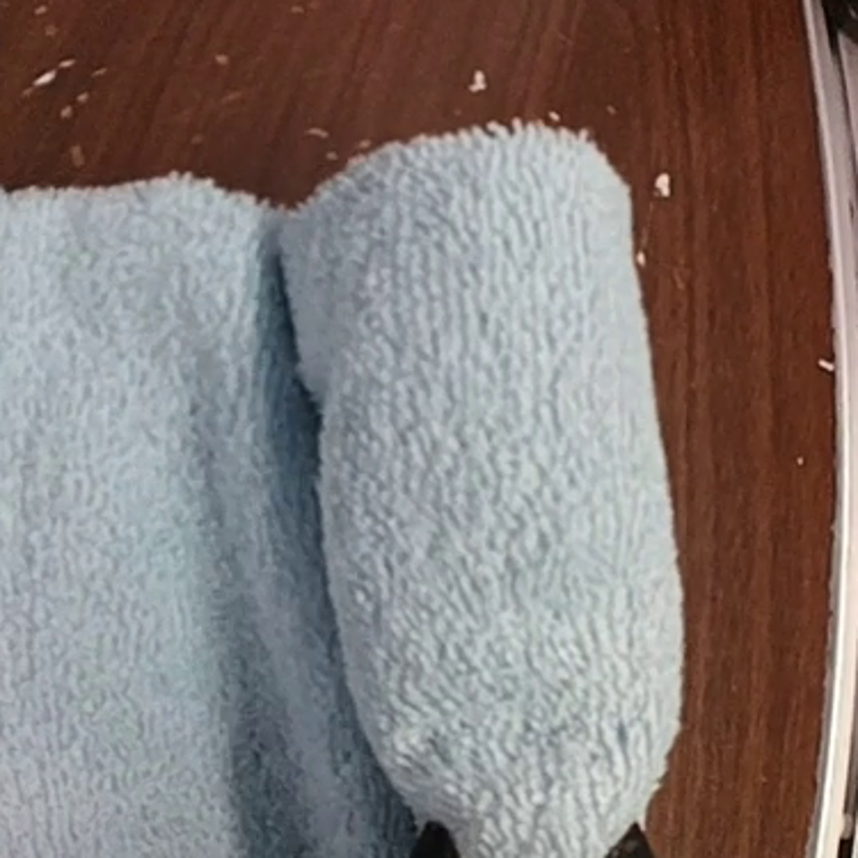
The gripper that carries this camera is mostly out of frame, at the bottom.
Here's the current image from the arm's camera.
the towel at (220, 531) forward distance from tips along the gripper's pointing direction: 2.4 centimetres
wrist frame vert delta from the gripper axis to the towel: 3.3 centimetres up
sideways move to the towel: 4.4 centimetres to the left
